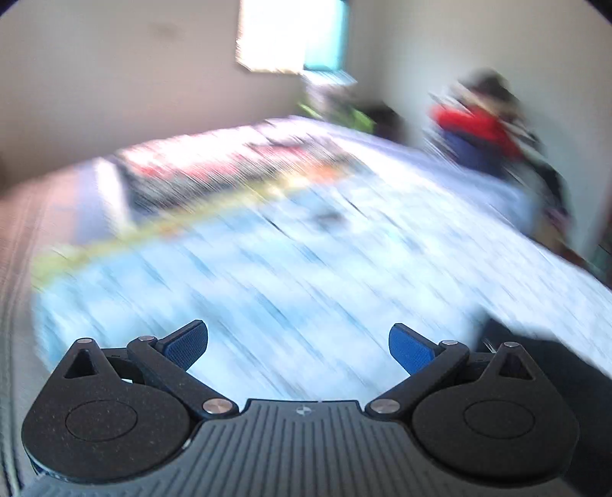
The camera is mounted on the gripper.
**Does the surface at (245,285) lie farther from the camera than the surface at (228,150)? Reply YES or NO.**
NO

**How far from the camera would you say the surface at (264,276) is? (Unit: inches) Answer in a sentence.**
The estimated depth of the surface at (264,276) from the camera is 17.8 in.

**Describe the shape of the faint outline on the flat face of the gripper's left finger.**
round, like a circle

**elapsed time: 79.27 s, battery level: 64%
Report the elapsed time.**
79.27 s

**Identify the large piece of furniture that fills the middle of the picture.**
It is a bed covered with a light blue patterned sheet.

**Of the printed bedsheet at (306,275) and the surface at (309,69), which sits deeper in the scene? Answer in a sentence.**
Between the surface at (309,69) and the printed bedsheet at (306,275), the one that lies farther from the camera is the surface at (309,69).

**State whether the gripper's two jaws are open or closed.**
open

